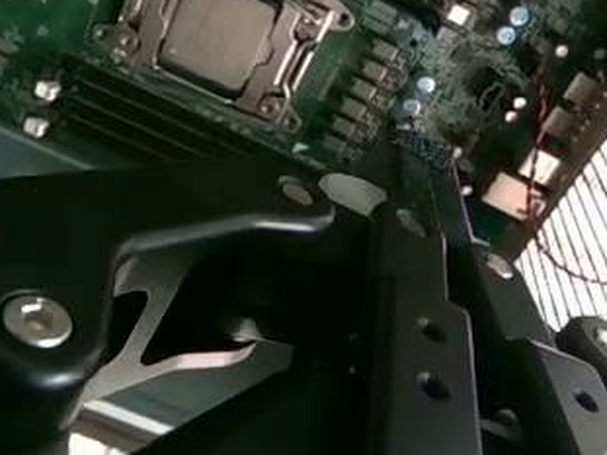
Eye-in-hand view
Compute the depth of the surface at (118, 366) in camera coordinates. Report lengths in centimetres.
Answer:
9.6 centimetres from the camera.
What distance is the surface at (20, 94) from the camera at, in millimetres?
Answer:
The depth is 375 millimetres.
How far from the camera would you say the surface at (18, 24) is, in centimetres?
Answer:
Roughly 35.6 centimetres from the viewpoint.
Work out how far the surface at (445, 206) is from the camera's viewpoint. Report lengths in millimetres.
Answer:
About 140 millimetres from the camera.
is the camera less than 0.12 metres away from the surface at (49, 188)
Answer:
Yes
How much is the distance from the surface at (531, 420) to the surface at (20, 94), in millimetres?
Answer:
Best guess: 339 millimetres.
